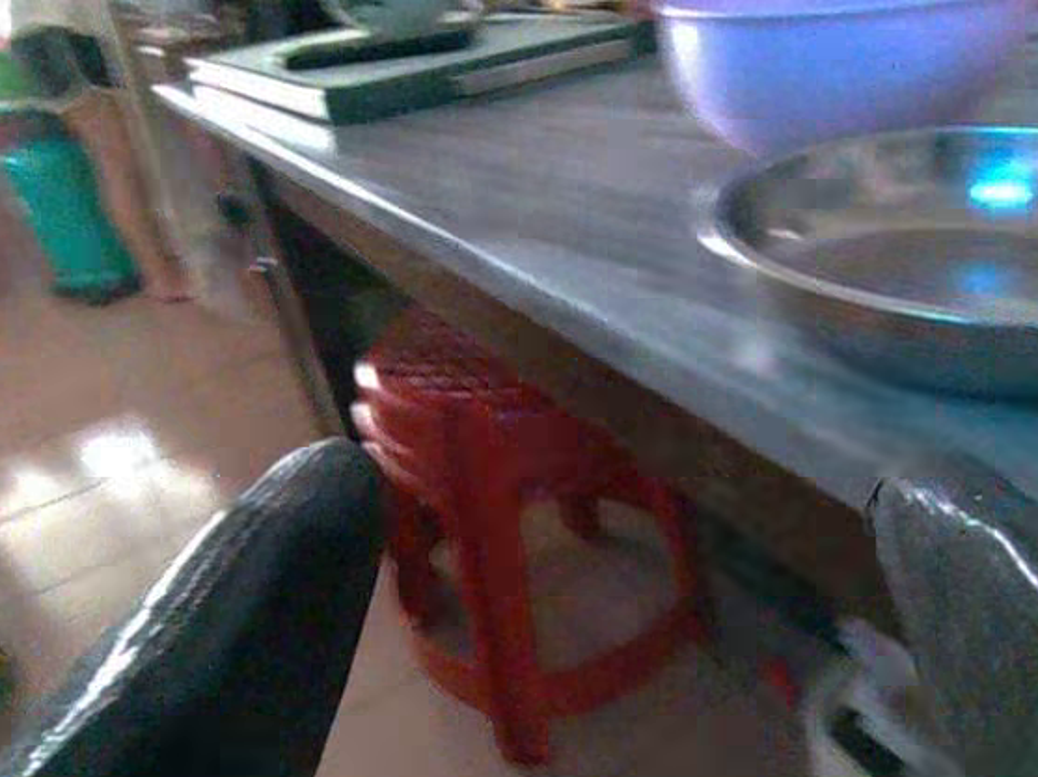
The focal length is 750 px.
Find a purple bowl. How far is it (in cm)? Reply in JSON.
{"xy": [820, 64], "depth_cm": 24.4}
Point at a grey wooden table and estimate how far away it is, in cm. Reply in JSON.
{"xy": [597, 263], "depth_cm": 24.7}
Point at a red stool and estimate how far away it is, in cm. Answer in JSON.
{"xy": [515, 541], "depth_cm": 68.9}
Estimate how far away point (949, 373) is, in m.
0.15
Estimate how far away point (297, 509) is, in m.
0.08
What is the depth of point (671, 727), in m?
0.87
